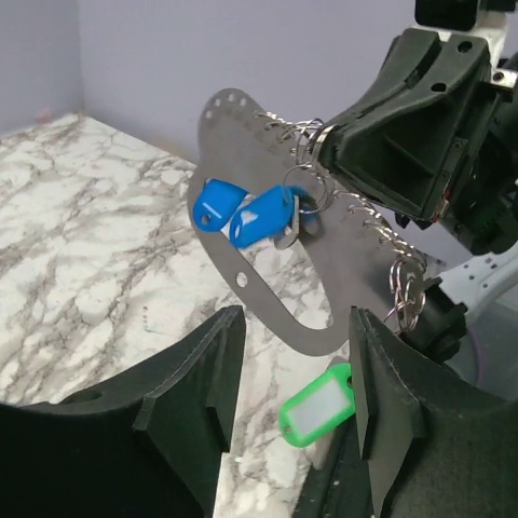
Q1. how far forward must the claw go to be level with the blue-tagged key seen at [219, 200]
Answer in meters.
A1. 0.085 meters.

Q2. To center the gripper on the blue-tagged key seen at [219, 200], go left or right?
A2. Left.

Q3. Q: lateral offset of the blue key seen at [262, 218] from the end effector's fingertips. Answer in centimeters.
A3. Left by 1.8 centimeters.

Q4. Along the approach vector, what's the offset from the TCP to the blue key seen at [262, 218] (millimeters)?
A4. 66 millimeters.

